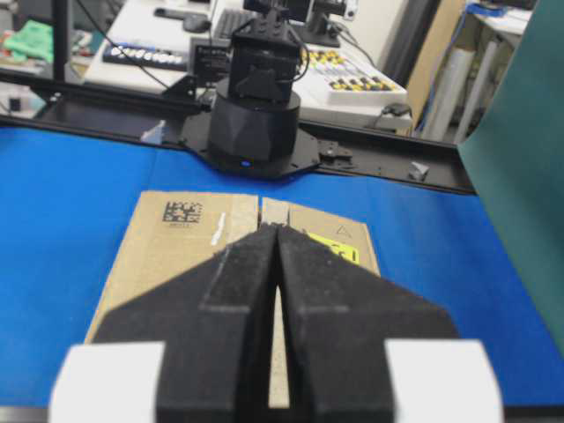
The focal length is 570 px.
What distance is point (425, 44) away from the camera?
103.42 inches

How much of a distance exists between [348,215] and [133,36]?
0.793m

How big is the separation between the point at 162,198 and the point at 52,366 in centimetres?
16.2

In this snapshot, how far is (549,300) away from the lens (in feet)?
2.081

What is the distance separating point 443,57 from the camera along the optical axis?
2.691m

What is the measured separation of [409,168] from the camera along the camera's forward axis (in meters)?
0.924

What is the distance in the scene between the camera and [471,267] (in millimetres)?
696

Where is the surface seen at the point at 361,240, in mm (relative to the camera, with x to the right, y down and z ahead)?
(75, 19, 511)

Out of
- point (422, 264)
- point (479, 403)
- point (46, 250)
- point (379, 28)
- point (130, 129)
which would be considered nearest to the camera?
point (479, 403)

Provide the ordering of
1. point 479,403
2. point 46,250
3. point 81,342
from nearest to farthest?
point 479,403
point 81,342
point 46,250

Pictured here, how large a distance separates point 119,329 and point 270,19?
26.73 inches

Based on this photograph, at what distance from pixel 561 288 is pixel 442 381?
0.617 metres

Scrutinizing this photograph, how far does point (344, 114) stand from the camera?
3.978 ft

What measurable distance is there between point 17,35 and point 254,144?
2630 mm

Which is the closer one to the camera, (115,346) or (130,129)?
(115,346)

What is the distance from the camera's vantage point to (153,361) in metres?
0.082

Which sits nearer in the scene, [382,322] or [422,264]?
[382,322]

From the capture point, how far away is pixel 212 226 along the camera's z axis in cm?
46.6

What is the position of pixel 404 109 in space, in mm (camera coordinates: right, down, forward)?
(280, -240, 1256)

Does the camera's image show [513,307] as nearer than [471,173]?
Yes

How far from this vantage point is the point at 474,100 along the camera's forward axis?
2809 millimetres

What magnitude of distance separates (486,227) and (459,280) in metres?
0.153

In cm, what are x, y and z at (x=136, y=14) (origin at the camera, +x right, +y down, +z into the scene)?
(-35.3, -51.1, 143.0)
